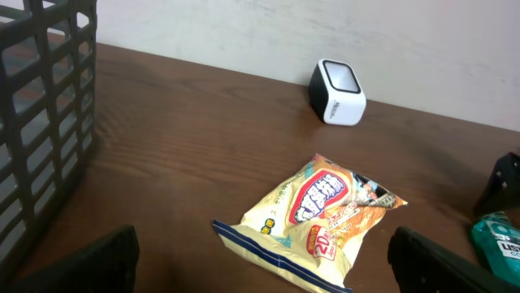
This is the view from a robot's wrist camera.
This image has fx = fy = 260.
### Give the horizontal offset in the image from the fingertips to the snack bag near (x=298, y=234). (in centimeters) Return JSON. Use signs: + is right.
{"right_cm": 3.6}

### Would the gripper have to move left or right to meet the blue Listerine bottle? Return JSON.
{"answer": "right"}

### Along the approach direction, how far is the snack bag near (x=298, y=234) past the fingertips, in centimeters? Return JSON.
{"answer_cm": 12.0}

